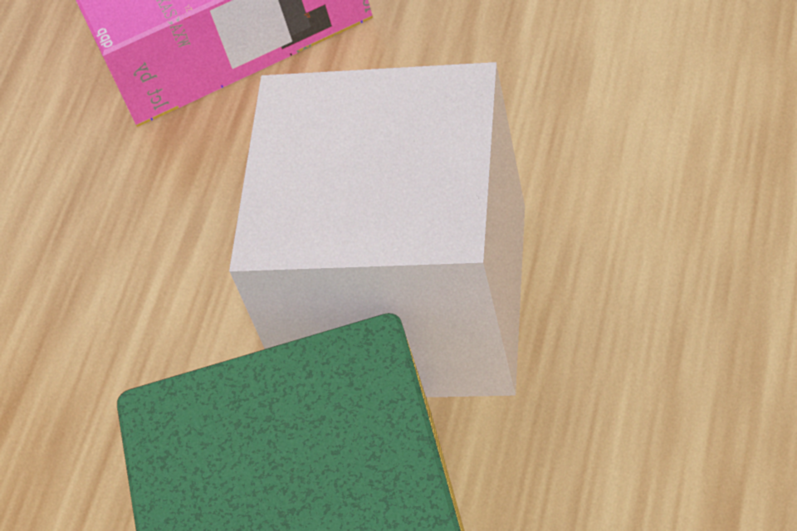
Please determine whether point column 379, row 128 is closer to the camera than point column 346, row 8. Answer: yep
From this vantage point, how far off is the cube at column 388, row 216? Answer in a sentence. Answer: Along the camera's viewing axis, the cube at column 388, row 216 is 14.0 inches out.
Tell which is farther away: point column 237, row 134 or point column 248, row 407. Answer in a sentence. Answer: Of the pair point column 237, row 134 and point column 248, row 407, the one farther out is point column 237, row 134.
Find the depth of point column 314, row 367. Answer in a sentence. Answer: Point column 314, row 367 is at a depth of 13.9 inches.
Range to point column 271, row 299? Answer in a sentence. Answer: The camera is separated from point column 271, row 299 by 14.3 inches.
Depth estimate for point column 683, row 223, please. Answer in a sentence. Answer: Point column 683, row 223 appears at a camera distance of 16.0 inches.
